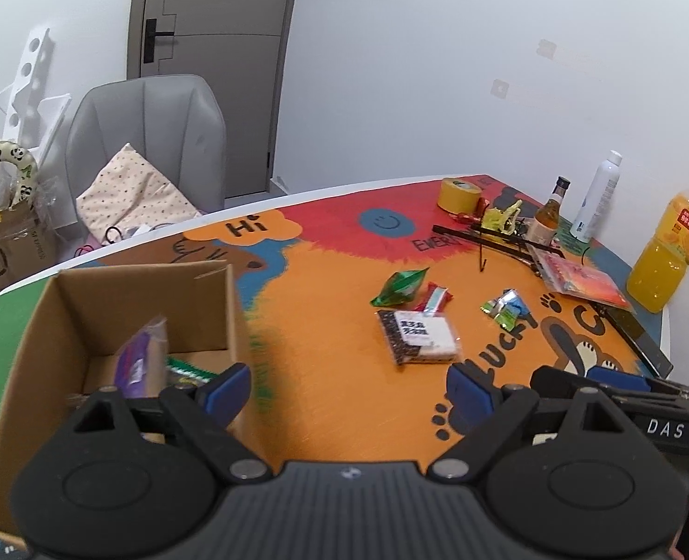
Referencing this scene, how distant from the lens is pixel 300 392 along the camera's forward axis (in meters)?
0.286

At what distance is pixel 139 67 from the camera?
4.018ft

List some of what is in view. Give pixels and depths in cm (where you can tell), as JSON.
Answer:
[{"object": "grey padded chair", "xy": [145, 128], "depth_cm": 79.5}, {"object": "white perforated rack", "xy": [26, 87]}, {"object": "grey door", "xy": [214, 68], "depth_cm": 148.5}, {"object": "spotted cushion", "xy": [135, 194], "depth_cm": 78.1}]

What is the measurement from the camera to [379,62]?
1158 millimetres

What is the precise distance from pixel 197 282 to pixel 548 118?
0.944 meters

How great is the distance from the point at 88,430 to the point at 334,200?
0.547 m

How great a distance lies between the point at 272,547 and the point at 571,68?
103.8 cm

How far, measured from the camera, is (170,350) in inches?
11.01

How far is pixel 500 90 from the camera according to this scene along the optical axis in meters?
0.833

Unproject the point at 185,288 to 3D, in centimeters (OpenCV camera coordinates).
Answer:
(-12.2, 0.6, 24.6)

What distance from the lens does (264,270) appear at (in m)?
0.408

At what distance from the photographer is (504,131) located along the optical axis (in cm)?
87.3

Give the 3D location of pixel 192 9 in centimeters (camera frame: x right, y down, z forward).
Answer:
(-75.4, -133.5, 119.1)

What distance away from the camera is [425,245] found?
51.3 cm

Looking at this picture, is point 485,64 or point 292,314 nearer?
point 292,314

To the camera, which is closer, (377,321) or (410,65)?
(377,321)

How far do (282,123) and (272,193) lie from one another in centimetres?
45.7

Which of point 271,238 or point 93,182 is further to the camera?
point 93,182
